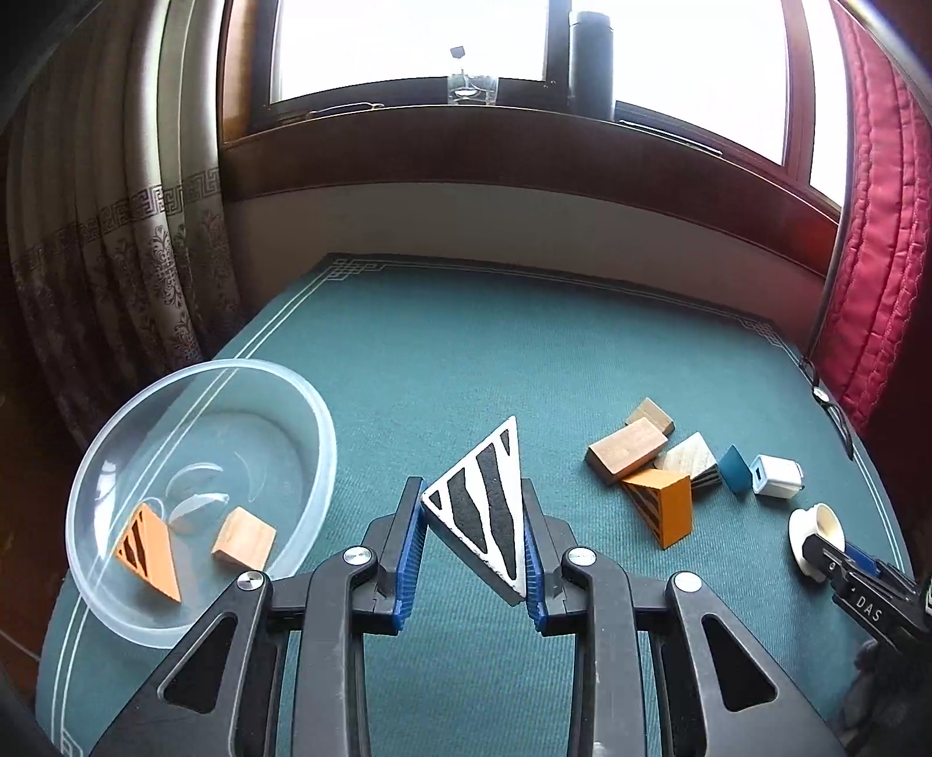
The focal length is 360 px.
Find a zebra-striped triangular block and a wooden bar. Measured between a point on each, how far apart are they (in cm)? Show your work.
Zebra-striped triangular block: at (482, 513), depth ≈ 9.1 cm
Wooden bar: at (627, 448), depth ≈ 22.7 cm
Difference in the image plane ≈ 10.6 cm
Depth difference = 22.7 − 9.1 = 13.6 cm
Total distance = √(difference in the image plane² + depth difference²) = √(10.6² + 13.6²) = 17.2 cm
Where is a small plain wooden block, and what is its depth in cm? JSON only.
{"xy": [242, 536], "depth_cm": 16.2}
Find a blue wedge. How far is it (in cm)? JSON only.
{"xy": [734, 468], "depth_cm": 21.0}
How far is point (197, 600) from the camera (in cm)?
13.4
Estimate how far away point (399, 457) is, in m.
0.234
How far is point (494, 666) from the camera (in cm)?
13.5
